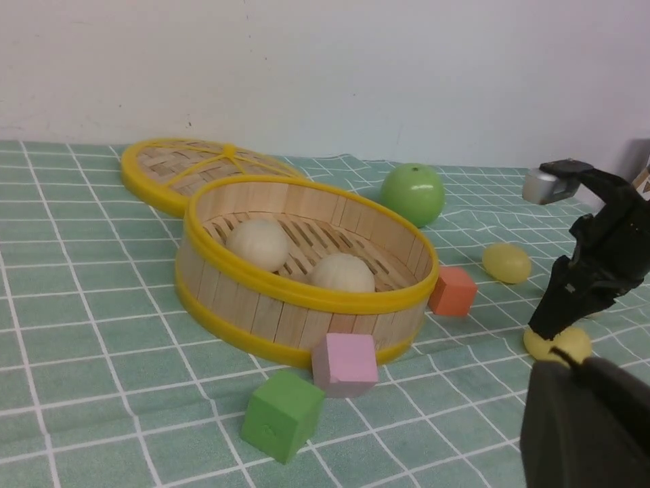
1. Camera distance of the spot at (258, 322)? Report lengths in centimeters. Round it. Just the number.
43
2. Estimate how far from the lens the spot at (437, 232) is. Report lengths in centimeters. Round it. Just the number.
75
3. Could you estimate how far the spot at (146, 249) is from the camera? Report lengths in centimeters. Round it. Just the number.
52
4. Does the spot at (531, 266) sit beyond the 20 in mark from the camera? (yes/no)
yes
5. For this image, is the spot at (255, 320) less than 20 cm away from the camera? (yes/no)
no
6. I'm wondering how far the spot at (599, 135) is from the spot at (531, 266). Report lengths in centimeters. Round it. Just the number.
71
